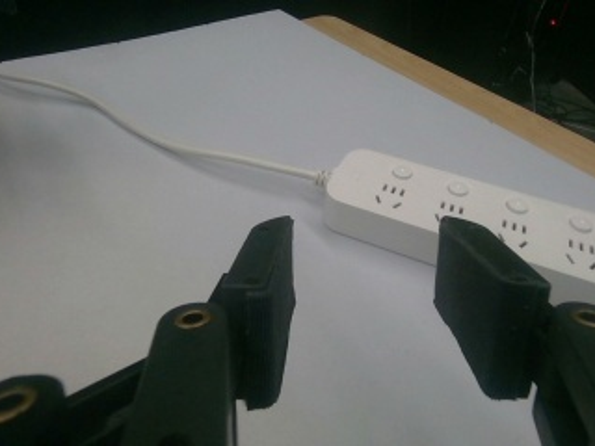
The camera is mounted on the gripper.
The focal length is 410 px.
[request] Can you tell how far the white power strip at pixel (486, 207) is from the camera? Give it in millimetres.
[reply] Approx. 271 millimeters.
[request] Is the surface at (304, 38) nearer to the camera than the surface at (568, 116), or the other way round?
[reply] The surface at (304, 38).
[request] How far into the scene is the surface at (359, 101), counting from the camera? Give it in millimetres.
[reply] Approx. 434 millimeters.
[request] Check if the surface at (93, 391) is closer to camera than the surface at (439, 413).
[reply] Yes.
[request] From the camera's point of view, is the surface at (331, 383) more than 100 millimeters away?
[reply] Yes.
